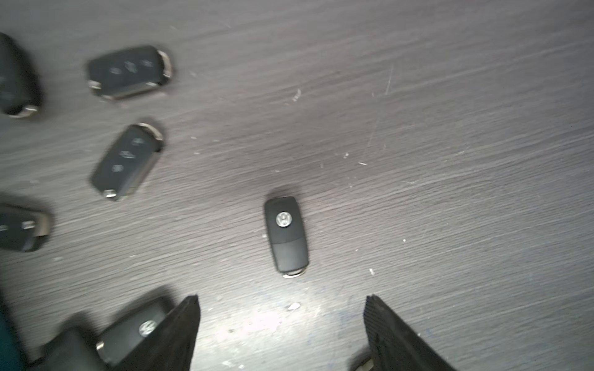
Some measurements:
Where is the black plastic car key at (128, 331) left-right relative to the gripper fingers, and how far?
A) 0.141 metres to the left B) 0.141 metres to the right
=> A)
Quick one: in the hand's frame, is the black plastic car key at (128, 331) up or down from the tool line, and how far?
A) 0.099 metres down B) 0.099 metres up
=> A)
How much further along its pointing direction must the tool tip go to reach the level of the black plastic car key at (128, 331)?
A) 0.119 metres B) 0.073 metres C) 0.046 metres
=> C)
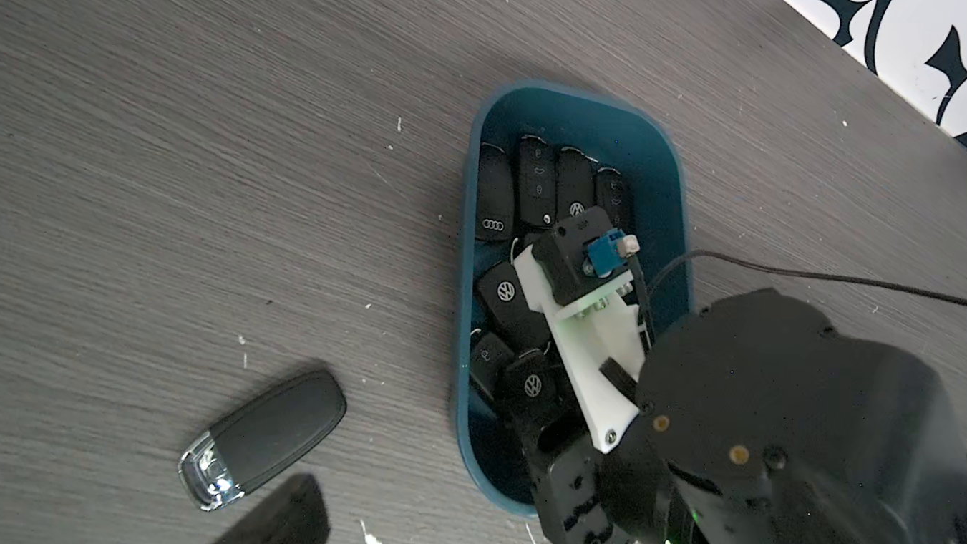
Where is the dark teal storage box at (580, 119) left-right relative to the gripper fingers, and how far?
A) 0.031 metres to the right B) 0.031 metres to the left
=> A)
How much further along its pointing direction must the tool tip go to reach the level of the dark teal storage box?
A) 0.300 metres B) 0.178 metres
=> A)
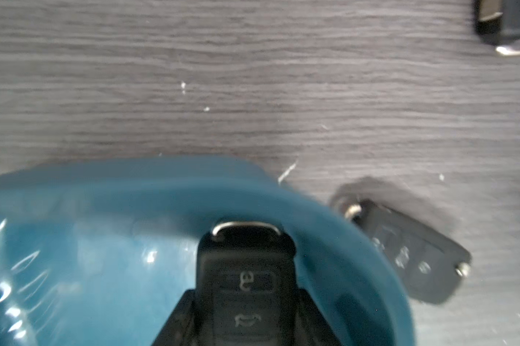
Where is the black car key at (508, 16) left-right relative to the gripper fingers, and how far?
A) 0.098 metres to the left B) 0.098 metres to the right
=> B)
How much further along its pointing direction must the tool tip go to reach the level of the black car key at (508, 16)?
A) 0.041 metres B) 0.068 metres C) 0.024 metres D) 0.115 metres
=> A)
